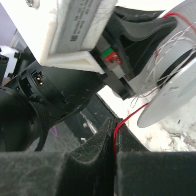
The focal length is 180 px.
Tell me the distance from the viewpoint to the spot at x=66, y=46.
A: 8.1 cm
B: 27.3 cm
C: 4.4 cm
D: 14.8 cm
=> A
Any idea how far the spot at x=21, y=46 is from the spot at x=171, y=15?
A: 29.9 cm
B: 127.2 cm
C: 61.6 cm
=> C
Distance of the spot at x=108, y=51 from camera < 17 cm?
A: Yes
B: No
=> A
